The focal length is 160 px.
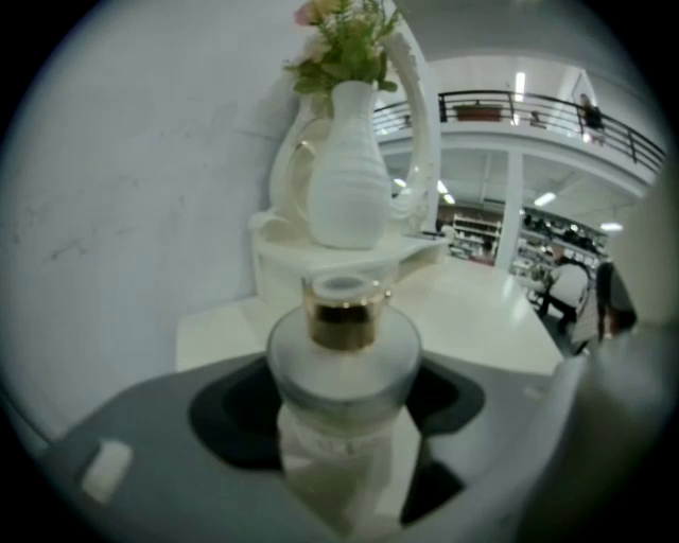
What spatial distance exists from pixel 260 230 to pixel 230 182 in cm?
8.6

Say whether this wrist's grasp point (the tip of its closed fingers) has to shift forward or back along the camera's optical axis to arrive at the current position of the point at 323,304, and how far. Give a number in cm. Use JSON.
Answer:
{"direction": "back", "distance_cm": 4.3}

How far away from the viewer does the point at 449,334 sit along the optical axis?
0.18 m

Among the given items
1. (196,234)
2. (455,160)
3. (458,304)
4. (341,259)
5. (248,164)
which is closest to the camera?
(341,259)

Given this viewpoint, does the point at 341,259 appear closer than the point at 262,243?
Yes

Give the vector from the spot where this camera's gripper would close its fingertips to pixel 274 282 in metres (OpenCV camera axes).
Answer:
(-0.090, -0.040, 0.081)

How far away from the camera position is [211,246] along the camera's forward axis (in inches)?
7.21

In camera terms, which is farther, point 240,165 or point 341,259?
point 240,165

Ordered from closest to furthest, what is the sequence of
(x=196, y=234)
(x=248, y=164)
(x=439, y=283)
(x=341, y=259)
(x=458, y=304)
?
(x=341, y=259)
(x=196, y=234)
(x=248, y=164)
(x=458, y=304)
(x=439, y=283)

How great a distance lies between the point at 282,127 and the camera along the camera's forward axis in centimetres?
19.7

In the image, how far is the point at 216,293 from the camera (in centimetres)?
20.1

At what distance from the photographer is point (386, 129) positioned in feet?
7.00

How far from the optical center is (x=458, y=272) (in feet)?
1.48

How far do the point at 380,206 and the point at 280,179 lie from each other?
0.14 metres

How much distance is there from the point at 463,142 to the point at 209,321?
11.702 feet

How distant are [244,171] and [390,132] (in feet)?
10.21

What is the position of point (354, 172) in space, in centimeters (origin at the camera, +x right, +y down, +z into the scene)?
(1.4, -9.6, 14.0)

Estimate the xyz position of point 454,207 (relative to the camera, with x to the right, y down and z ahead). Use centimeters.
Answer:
(309.8, -175.6, 362.7)

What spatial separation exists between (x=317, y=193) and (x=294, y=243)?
6.8 centimetres

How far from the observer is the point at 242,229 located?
0.21 m

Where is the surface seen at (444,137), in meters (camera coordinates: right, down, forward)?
(1.813, -2.358, 2.005)

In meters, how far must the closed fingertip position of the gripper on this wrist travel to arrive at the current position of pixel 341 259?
0.07

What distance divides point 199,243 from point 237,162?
0.12 metres

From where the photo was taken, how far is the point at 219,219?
181 mm

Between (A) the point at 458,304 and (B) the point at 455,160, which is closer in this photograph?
(A) the point at 458,304

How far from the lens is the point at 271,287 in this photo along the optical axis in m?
0.20

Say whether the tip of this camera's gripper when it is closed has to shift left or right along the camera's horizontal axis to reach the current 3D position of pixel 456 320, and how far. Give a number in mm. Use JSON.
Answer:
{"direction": "right", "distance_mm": 168}
